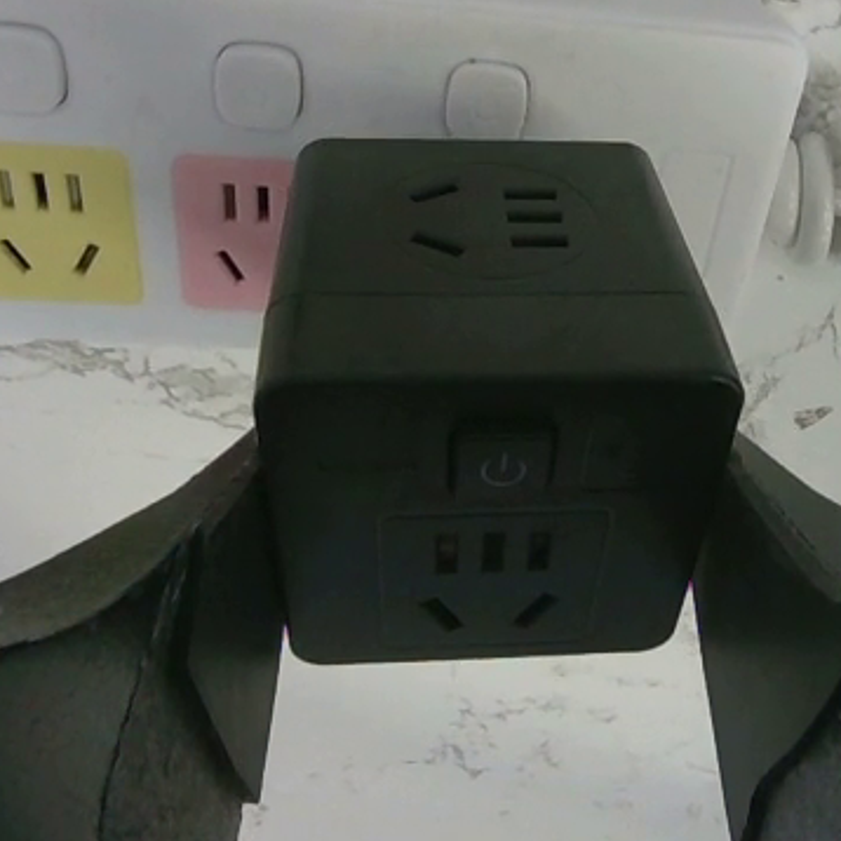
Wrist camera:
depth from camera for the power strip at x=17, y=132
about 17 cm
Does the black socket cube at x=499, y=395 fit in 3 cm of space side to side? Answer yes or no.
no
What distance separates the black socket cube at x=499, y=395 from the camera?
about 11 cm
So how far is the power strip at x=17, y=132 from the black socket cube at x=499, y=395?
about 12 cm
